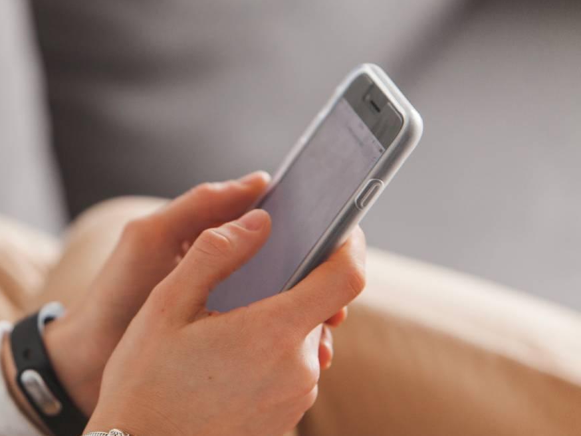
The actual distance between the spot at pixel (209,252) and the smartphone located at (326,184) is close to 6.2cm.
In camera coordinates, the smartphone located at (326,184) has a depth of 43.7cm.
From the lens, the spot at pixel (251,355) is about 39.5cm away.
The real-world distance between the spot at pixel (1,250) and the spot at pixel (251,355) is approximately 24.8cm.
